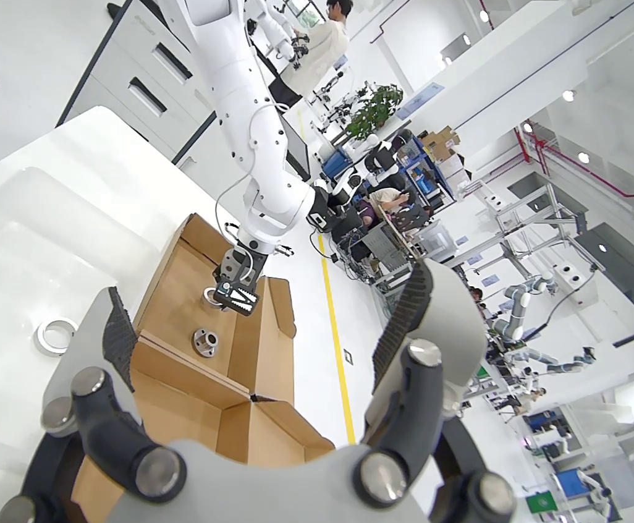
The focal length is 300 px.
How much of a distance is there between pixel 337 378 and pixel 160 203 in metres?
2.075

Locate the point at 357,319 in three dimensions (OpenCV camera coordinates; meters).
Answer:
(0.421, 0.648, 3.386)

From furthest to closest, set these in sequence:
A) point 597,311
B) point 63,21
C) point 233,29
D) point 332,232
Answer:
point 597,311 → point 332,232 → point 63,21 → point 233,29

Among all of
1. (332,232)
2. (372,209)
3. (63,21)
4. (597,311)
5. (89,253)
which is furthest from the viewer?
(597,311)

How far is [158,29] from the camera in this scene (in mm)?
788

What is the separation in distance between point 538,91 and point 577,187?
8.635ft

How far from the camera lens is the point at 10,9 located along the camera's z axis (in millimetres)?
1660

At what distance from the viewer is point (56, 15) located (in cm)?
202.6

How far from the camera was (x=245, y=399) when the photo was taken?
46.0cm

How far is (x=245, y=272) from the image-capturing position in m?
0.490

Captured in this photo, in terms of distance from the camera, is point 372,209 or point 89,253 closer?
point 89,253

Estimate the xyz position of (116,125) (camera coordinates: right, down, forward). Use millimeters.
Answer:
(-465, -316, 638)

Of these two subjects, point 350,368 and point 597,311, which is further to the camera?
point 597,311

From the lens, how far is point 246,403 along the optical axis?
0.461m

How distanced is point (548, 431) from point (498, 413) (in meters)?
0.905

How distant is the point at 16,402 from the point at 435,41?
27.238ft

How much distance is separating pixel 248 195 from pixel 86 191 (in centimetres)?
29.7

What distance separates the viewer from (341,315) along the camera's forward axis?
3.061 metres

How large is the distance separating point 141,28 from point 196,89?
210 mm

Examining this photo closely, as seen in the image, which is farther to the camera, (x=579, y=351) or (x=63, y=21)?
(x=579, y=351)

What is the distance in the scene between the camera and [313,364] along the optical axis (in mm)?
2161

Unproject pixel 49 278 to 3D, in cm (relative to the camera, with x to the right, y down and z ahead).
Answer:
(-36.3, 2.2, 35.4)

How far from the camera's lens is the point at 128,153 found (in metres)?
0.620
